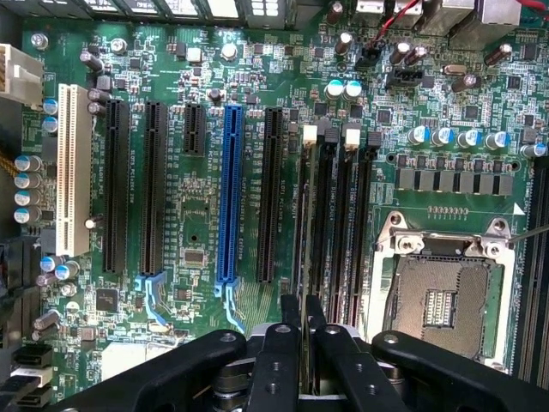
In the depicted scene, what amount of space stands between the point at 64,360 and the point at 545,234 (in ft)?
0.899

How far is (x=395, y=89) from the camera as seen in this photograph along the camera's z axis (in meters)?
0.177

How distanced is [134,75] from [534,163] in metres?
0.218

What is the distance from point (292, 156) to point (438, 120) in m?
0.080

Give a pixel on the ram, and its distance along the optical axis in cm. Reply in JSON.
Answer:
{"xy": [308, 225], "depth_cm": 17.9}

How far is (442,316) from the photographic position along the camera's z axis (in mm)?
183

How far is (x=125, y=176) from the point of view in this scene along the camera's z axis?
0.178 m

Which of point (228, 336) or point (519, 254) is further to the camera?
point (519, 254)

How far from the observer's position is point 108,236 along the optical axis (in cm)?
17.4

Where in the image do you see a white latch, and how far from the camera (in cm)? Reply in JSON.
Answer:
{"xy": [310, 132], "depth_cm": 16.0}

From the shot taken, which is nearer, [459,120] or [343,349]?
[343,349]

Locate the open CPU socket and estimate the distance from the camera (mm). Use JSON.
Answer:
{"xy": [442, 296], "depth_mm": 182}

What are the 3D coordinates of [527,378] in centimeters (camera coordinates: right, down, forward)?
(14.0, 9.3, 18.5)

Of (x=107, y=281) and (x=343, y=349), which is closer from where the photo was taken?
(x=343, y=349)

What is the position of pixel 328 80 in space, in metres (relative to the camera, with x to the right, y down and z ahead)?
(0.029, -0.068, 0.177)

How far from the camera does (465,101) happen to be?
176 mm

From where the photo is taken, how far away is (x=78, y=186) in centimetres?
17.0

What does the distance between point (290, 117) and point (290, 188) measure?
0.038 m

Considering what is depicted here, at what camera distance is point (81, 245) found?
0.576 ft

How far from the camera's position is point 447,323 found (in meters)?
0.183
